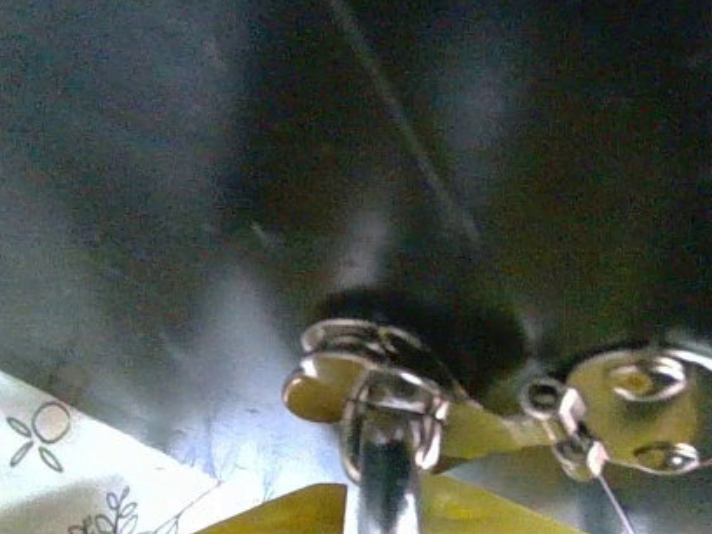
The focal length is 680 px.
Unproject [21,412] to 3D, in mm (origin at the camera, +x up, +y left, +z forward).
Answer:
(-19, 44, 90)

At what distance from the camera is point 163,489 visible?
0.111 meters

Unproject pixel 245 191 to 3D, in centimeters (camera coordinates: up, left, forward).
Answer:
(0.7, 1.0, 6.1)

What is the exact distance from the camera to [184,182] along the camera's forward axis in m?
0.061

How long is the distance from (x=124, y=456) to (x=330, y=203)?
6.5 cm

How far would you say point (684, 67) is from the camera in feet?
0.152

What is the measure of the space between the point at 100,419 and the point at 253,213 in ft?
0.177

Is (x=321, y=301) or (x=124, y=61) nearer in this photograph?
(x=124, y=61)

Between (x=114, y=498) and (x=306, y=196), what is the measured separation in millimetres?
66

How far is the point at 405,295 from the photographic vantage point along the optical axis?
0.232 ft

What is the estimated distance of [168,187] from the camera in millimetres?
62

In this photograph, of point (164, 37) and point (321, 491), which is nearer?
point (164, 37)

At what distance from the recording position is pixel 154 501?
0.109 meters

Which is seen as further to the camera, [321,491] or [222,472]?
[222,472]

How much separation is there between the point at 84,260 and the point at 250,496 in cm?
7.0

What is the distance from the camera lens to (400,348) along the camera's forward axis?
0.249ft

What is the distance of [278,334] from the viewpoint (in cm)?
8.0

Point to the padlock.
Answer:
[391, 421]
